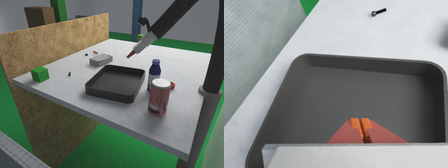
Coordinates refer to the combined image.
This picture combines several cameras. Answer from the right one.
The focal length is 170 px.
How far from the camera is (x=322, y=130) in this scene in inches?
10.80

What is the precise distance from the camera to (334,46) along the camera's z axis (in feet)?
1.22

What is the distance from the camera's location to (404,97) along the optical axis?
0.27 meters

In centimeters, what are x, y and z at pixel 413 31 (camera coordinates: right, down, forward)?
(15.9, -10.8, 34.4)

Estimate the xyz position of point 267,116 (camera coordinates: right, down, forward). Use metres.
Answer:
(-0.109, 0.051, 0.269)

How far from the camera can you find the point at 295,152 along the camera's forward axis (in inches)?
3.22

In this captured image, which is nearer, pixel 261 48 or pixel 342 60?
pixel 342 60

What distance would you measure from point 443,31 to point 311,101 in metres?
0.29

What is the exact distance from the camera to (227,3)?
531 millimetres

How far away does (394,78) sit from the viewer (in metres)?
0.29

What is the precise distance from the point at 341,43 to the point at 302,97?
0.481ft

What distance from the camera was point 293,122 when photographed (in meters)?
0.29

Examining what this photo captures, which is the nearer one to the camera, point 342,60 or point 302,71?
point 342,60

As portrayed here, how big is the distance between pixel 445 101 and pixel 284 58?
32.3cm

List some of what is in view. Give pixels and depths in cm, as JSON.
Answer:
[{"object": "tray", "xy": [355, 93], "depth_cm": 29.6}, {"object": "bolt", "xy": [378, 11], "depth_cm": 38.5}]

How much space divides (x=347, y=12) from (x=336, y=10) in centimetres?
3.4

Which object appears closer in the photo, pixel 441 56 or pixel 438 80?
pixel 438 80

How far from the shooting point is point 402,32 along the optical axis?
0.35 m
